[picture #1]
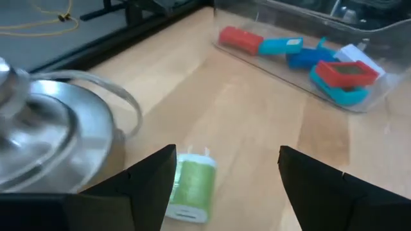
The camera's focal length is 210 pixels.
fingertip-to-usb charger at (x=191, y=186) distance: 34 mm.
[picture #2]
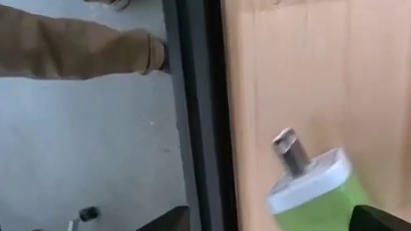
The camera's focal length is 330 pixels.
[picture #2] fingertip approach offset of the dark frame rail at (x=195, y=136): 58 mm.
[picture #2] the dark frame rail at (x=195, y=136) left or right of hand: Left.
